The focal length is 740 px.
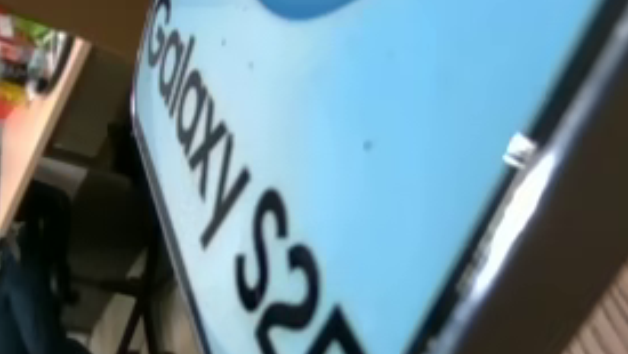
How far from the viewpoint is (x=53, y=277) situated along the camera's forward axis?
2.341 meters

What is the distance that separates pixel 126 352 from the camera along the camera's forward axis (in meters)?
2.897

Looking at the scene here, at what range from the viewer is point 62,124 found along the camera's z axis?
7.822 feet

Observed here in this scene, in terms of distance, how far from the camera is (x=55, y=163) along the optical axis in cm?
253.3

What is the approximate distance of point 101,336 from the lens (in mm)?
3028

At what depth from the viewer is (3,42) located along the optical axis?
84.08 inches

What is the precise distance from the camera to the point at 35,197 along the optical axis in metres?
2.401
